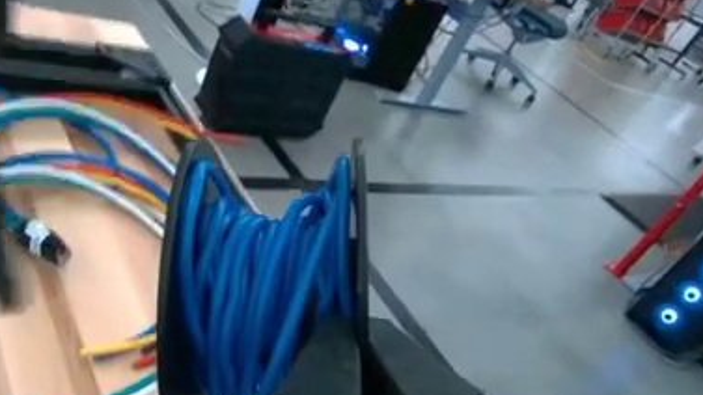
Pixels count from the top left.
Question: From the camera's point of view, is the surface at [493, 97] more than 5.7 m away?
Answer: No

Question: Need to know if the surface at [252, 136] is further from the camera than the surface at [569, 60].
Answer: No

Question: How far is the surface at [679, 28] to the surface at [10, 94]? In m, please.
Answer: Somewhere around 6.3 m.

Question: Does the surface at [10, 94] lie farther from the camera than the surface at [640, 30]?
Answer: No

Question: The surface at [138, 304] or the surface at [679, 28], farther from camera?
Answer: The surface at [679, 28] is farther.

